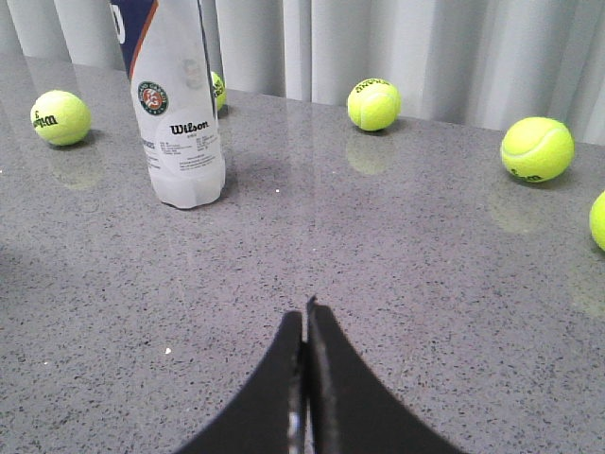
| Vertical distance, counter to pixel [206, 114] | 3.8 inches |
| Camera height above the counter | 9.7 inches |
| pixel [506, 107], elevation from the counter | 1.2 inches |
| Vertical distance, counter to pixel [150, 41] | 6.5 inches |
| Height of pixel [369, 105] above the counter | 1.8 inches |
